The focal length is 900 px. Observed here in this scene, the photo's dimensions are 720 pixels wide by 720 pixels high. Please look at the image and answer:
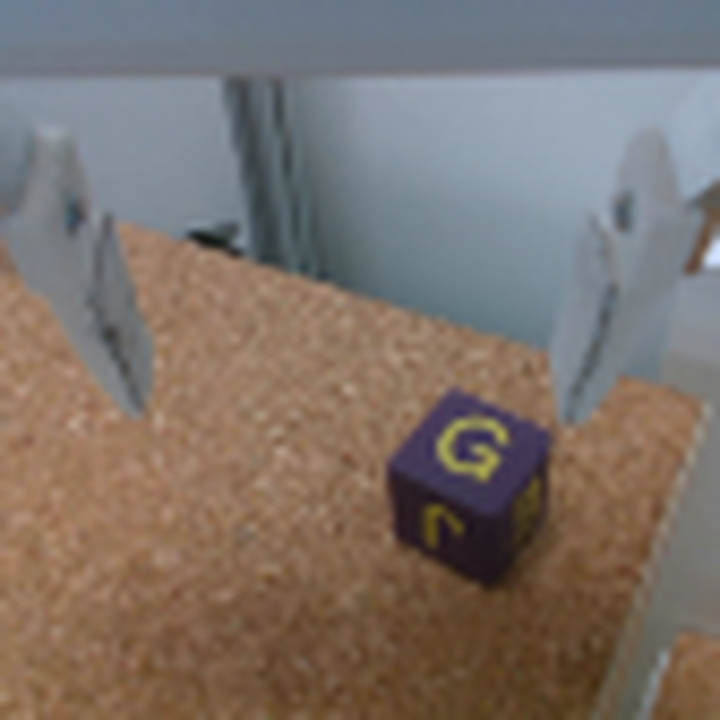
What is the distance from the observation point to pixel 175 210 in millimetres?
832

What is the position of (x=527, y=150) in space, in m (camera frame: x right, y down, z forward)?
(0.137, -0.184, 0.783)

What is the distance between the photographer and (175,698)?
0.790ft

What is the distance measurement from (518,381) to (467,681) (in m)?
0.110

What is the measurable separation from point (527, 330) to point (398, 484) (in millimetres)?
692

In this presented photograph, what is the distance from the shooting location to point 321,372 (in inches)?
12.66

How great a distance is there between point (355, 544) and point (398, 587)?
19 millimetres

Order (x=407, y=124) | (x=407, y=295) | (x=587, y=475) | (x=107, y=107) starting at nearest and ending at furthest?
(x=587, y=475) < (x=107, y=107) < (x=407, y=124) < (x=407, y=295)

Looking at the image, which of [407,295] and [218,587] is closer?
[218,587]

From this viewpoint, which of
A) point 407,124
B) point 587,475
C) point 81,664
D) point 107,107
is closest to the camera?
point 81,664

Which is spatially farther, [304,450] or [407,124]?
[407,124]

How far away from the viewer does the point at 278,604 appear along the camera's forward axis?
0.846 ft

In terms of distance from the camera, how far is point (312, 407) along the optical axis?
31.0 cm

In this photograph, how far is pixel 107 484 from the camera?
0.960 ft

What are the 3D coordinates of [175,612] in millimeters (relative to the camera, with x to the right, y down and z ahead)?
(-55, 72, 258)

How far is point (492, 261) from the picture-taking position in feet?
2.883

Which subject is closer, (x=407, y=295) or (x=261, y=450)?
(x=261, y=450)

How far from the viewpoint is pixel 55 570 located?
27.1 cm

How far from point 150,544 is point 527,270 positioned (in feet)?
2.117

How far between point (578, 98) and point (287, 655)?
59.8cm

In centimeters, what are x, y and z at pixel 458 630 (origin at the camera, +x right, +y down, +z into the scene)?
(2.5, 7.4, 24.9)

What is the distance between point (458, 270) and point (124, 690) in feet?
2.307

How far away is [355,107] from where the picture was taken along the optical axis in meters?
0.830
